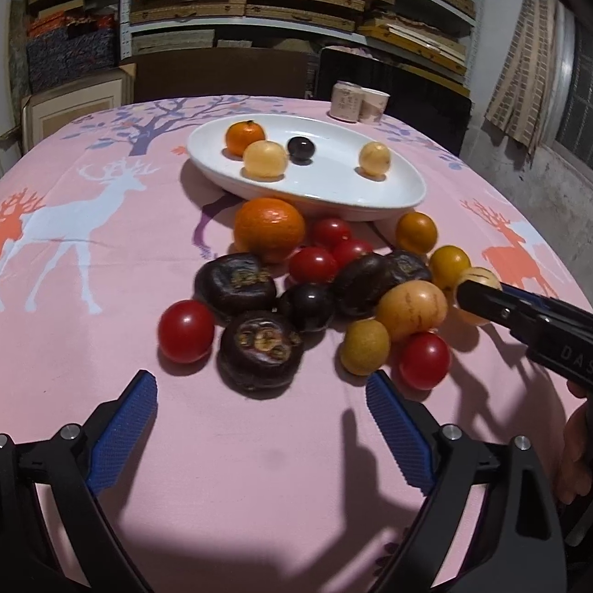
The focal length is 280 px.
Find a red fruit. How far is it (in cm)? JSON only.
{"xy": [186, 330], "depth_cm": 12.7}
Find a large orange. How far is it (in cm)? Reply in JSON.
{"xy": [268, 226], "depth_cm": 16.6}
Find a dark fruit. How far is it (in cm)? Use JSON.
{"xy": [306, 305], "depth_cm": 14.2}
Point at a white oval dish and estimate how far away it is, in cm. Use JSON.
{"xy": [327, 187], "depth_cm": 26.1}
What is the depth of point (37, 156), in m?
0.31
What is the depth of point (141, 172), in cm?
26.9
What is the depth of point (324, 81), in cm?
102.0
